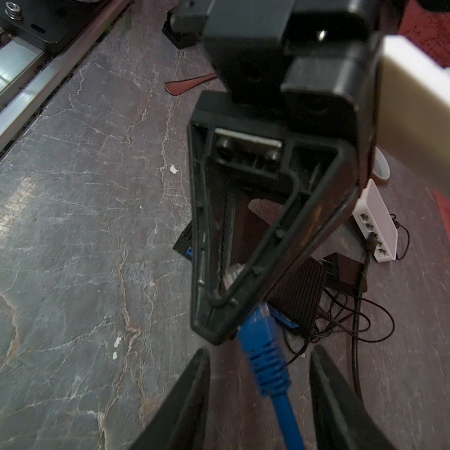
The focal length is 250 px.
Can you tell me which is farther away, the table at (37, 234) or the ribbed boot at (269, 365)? The table.
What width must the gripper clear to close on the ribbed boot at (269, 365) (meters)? About 0.012 m.
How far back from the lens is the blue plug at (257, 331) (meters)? About 0.092 m.
